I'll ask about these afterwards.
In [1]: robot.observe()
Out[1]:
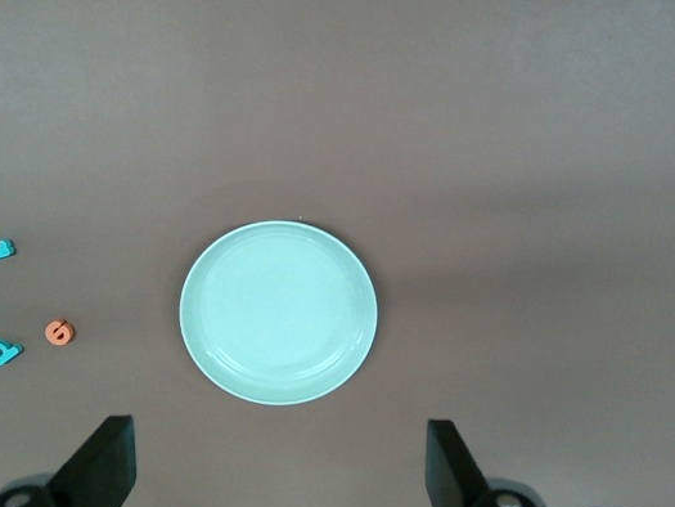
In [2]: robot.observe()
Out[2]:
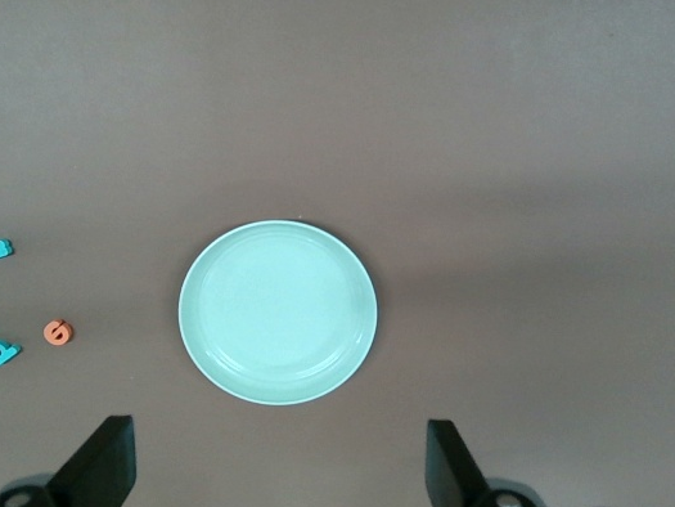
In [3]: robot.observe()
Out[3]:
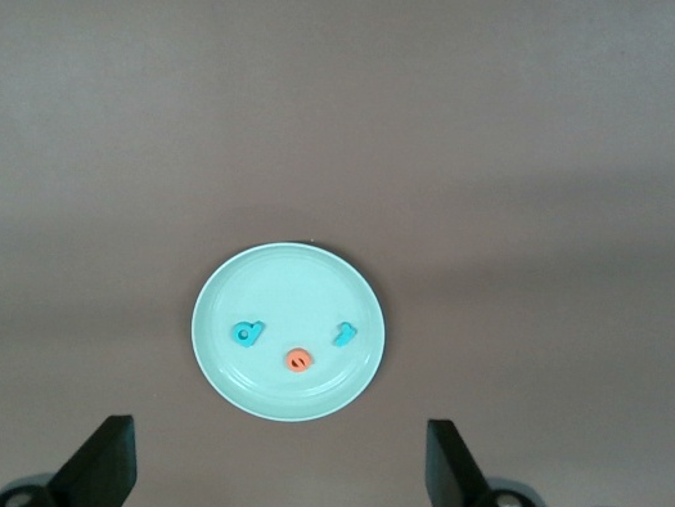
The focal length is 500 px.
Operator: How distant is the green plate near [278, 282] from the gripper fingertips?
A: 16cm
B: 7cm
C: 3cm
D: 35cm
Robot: D
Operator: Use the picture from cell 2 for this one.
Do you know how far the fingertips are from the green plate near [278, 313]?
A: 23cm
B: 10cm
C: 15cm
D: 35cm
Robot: D
